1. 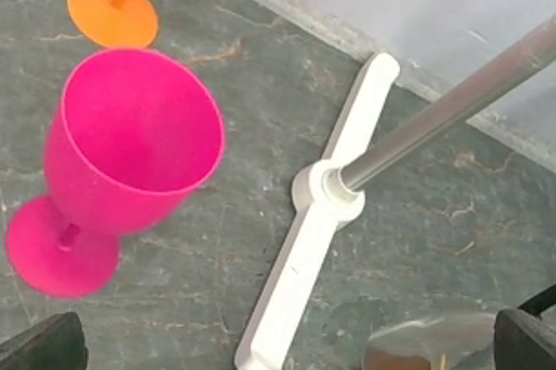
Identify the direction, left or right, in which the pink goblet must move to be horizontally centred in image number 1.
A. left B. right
B.
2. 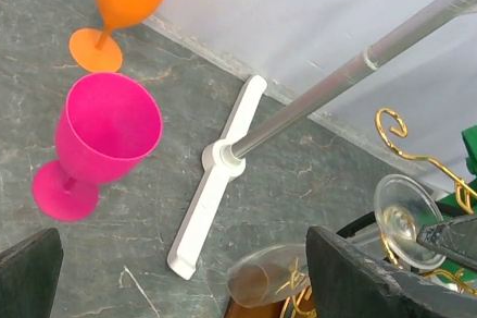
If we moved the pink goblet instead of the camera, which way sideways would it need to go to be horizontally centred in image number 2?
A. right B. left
A.
